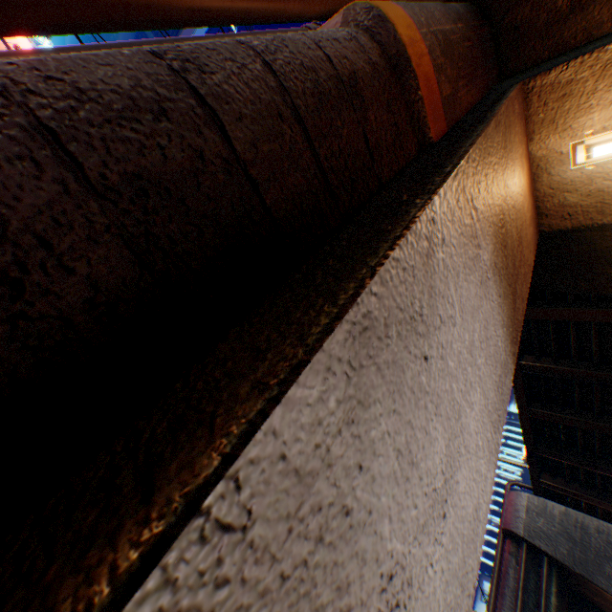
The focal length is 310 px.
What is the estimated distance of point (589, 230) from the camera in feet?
12.6

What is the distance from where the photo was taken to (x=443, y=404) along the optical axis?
1.10 m

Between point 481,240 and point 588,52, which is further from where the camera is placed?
point 588,52

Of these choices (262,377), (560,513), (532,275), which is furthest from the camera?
(560,513)

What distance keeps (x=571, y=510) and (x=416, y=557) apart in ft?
43.9

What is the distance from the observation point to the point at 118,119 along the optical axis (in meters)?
0.73

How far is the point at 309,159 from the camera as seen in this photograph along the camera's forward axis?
1178 mm

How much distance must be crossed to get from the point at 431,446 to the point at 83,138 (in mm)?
1272

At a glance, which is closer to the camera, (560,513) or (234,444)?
(234,444)

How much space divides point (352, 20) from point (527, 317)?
7390mm

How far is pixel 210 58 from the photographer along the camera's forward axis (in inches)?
37.9

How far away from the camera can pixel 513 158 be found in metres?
2.32

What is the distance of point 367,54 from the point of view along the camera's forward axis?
160 centimetres

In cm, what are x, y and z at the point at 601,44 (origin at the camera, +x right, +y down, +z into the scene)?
(248, -220, 257)

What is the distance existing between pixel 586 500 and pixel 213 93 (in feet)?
45.5

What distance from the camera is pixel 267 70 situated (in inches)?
42.9

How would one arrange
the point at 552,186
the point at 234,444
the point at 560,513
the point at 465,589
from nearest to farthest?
the point at 234,444 < the point at 465,589 < the point at 552,186 < the point at 560,513

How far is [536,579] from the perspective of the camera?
9250mm

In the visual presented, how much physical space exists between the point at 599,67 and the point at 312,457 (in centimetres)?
372

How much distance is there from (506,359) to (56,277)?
225cm

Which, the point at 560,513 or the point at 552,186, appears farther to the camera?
the point at 560,513

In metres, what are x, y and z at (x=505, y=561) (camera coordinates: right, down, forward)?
(6.44, 8.27, 9.89)

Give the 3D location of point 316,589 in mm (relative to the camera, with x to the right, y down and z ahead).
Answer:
(19, 536, 578)
